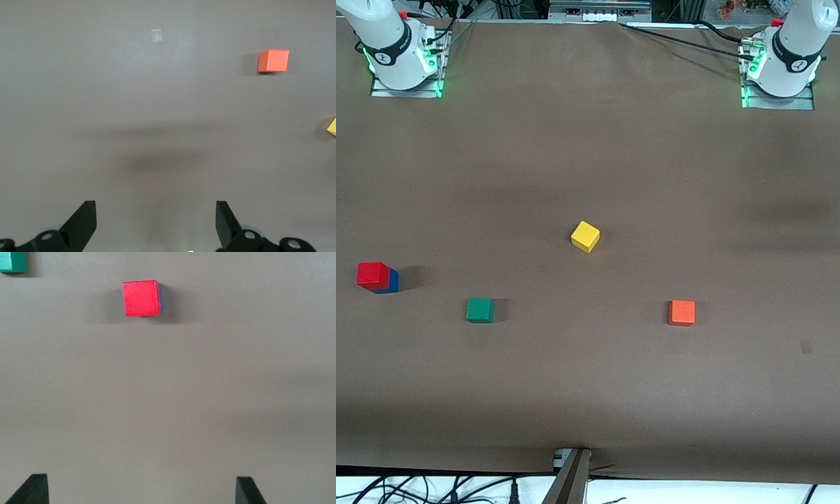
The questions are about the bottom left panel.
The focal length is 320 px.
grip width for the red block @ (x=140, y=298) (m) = 0.053
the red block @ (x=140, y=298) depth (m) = 0.457
